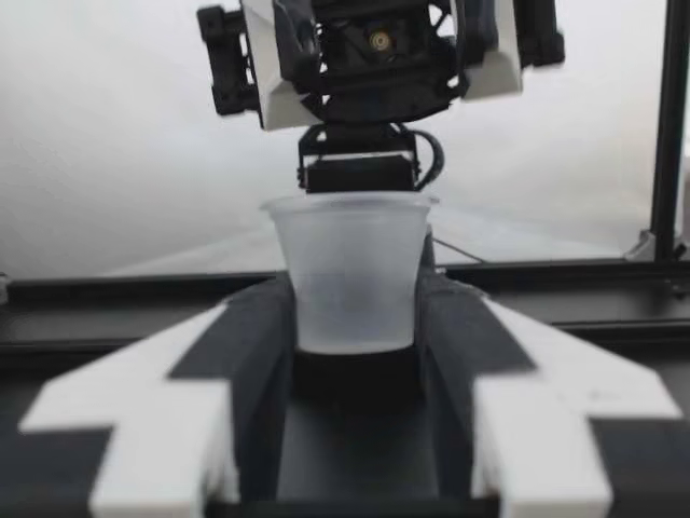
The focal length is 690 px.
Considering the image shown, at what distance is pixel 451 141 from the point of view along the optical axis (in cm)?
86.9

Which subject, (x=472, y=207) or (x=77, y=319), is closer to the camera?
(x=77, y=319)

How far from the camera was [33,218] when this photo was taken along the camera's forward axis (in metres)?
0.847

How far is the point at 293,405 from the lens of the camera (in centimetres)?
48.7

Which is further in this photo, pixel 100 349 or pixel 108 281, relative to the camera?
pixel 108 281

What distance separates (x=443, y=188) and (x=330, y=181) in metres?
0.371

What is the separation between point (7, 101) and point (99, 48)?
0.126 meters

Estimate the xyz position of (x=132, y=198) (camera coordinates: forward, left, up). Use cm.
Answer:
(85.8, 29.2, 7.2)

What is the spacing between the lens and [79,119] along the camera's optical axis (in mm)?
819

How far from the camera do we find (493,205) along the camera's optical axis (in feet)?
2.896

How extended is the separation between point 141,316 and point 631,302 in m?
0.473

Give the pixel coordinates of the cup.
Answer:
[352, 271]

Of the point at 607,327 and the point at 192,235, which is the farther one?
the point at 192,235

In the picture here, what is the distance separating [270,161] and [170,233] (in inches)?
6.20

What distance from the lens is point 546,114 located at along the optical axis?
32.26 inches

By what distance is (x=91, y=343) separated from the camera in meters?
0.579

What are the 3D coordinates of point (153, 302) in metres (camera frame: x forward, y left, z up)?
(0.711, 0.220, -0.049)

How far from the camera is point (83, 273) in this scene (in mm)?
877
